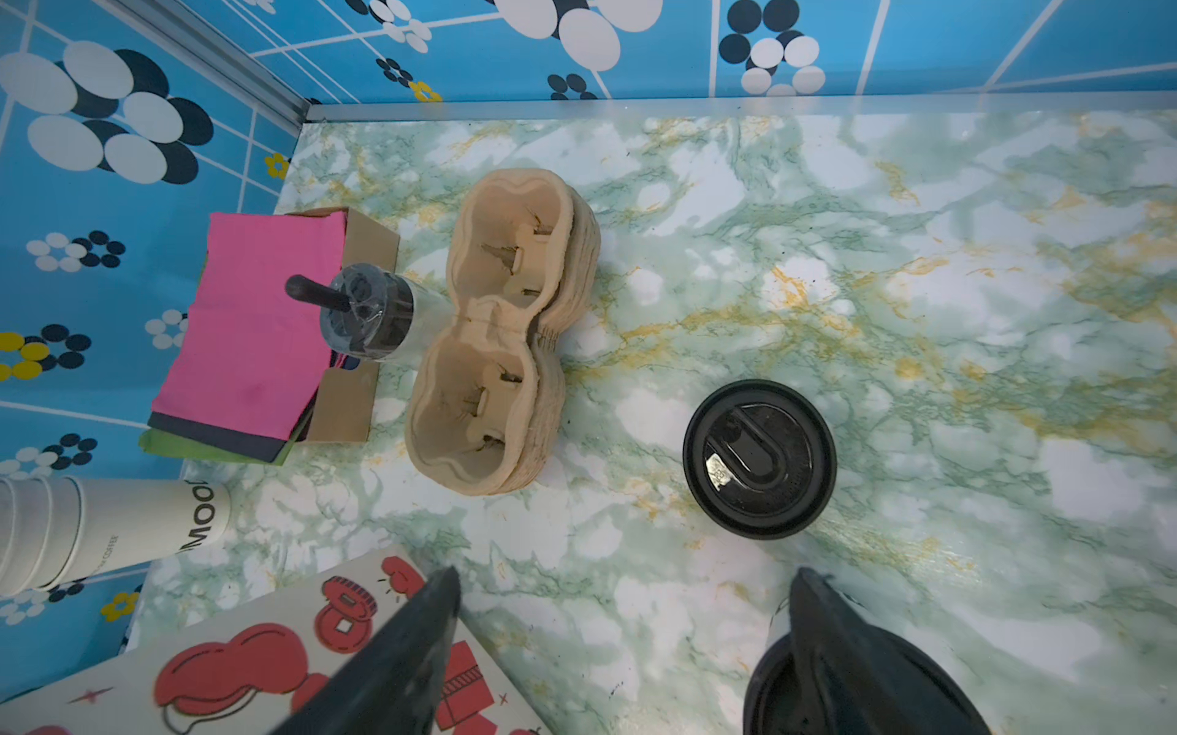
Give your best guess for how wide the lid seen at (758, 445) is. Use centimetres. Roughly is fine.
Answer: About 8 cm.
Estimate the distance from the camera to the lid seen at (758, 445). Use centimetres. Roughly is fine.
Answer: About 24 cm.
